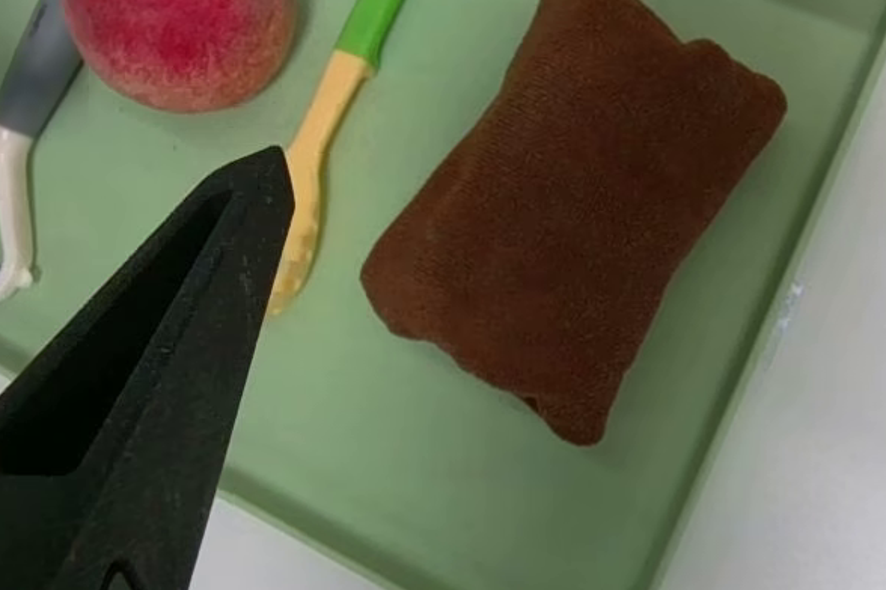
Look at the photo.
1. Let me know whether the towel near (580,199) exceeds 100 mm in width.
no
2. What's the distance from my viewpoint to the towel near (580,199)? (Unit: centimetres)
26.6 cm
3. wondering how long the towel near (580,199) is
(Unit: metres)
0.110 m
